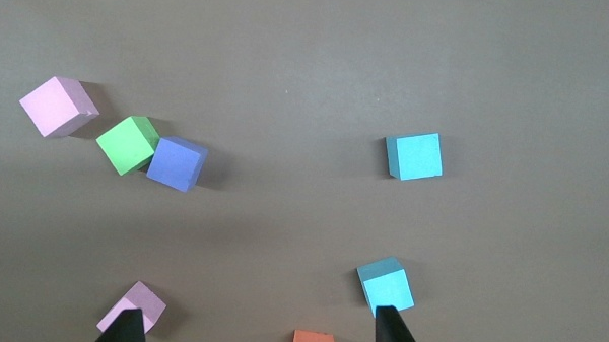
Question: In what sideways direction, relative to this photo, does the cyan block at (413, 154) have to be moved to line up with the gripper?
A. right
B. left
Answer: B. left

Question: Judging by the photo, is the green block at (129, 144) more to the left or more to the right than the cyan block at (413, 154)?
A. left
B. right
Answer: A. left

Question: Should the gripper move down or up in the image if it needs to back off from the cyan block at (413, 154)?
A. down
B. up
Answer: A. down

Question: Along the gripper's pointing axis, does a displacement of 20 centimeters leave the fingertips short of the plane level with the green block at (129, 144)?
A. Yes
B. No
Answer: A. Yes

